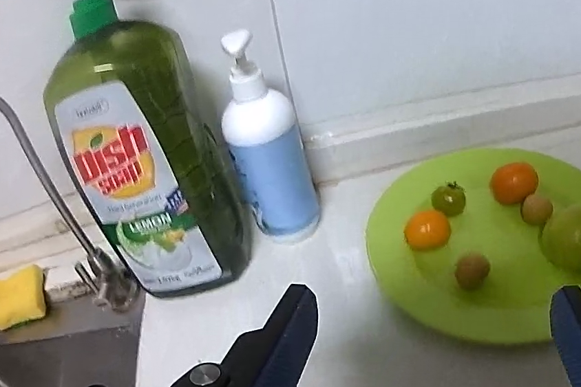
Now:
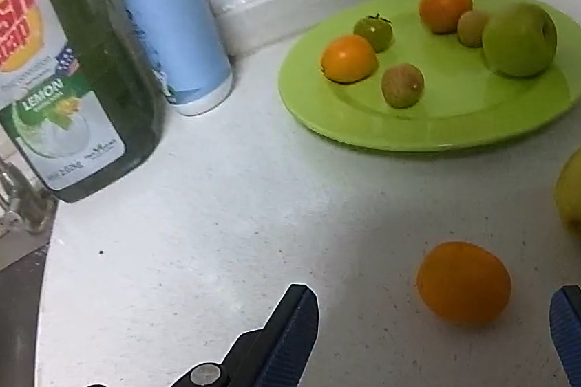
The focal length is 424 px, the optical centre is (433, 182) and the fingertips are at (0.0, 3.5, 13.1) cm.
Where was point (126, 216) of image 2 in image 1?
[215, 325]
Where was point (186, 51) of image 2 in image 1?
[283, 197]
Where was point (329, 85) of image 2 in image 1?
[408, 250]
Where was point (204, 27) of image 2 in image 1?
[301, 178]
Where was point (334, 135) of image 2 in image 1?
[409, 308]
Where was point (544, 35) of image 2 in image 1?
out of view
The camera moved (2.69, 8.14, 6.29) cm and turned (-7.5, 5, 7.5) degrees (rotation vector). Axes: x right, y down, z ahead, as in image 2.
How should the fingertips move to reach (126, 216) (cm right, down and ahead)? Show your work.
Match in image 1: (215, 325)
Lens distortion: too large to triangulate
Estimated depth ~ 22.5 cm
Right of the camera ~ -20.2 cm
Down from the camera ~ 2.2 cm
From the fingertips = (right, down, depth) - fingertips = (-20.2, 2.2, 22.5) - (0.0, 3.5, 13.1) = (-20.2, -1.3, 9.4) cm
If I closed now, would that point be between the fingertips? no
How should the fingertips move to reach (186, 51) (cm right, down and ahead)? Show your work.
Match in image 1: (283, 197)
Lens distortion: too large to triangulate
Estimated depth ~ 25.6 cm
Right of the camera ~ -17.7 cm
Down from the camera ~ -9.5 cm
From the fingertips = (right, down, depth) - fingertips = (-17.7, -9.5, 25.6) - (0.0, 3.5, 13.1) = (-17.7, -13.0, 12.5) cm
If I closed now, would that point be between the fingertips? no
